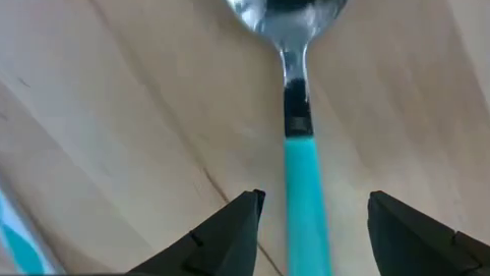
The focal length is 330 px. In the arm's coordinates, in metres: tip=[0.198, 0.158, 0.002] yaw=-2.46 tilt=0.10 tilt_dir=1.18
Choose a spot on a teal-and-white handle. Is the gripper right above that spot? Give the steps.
Teal-and-white handle: pixel (309, 264)
Where the gripper would land: (321, 198)
Gap right in the image ≈ -0.003 m
Gap up in the image ≈ -0.024 m
Image right, in the arm's axes = (cos(yaw), sin(yaw)) = (cos(-2.46), sin(-2.46)) = (-0.777, -0.630)
Image up, in the arm's axes = (-sin(yaw), cos(yaw)) = (0.630, -0.777)
Move = gap right × image right + gap up × image up = -0.003 × (-0.777, -0.630) + (-0.024) × (0.630, -0.777) = (-0.013, 0.021) m
Goal = tip + move = (0.198, 0.158) + (-0.013, 0.021) = (0.185, 0.179) m
Distance to move = √((-0.013)² + 0.021²) = 0.025 m
Lined up (within 0.02 m)? 0.025 ≥ 0.02, so no
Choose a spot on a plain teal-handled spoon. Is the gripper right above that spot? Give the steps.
Plain teal-handled spoon: pixel (287, 2)
Where the gripper would land: (321, 198)
Gap right in the image ≈ -0.012 m
Gap up in the image ≈ 0.063 m
Image right, in the arm's axes = (cos(yaw), sin(yaw)) = (cos(-2.46), sin(-2.46)) = (-0.777, -0.630)
Image up, in the arm's axes = (-sin(yaw), cos(yaw)) = (0.630, -0.777)
Move = gap right × image right + gap up × image up = -0.012 × (-0.777, -0.630) + 0.063 × (0.630, -0.777) = (0.049, -0.041) m
Goal = tip + move = (0.198, 0.158) + (0.049, -0.041) = (0.247, 0.117) m
Distance to move = √(0.049² + (-0.041)²) = 0.064 m
Lined up (within 0.02 m)? 0.064 ≥ 0.02, so no
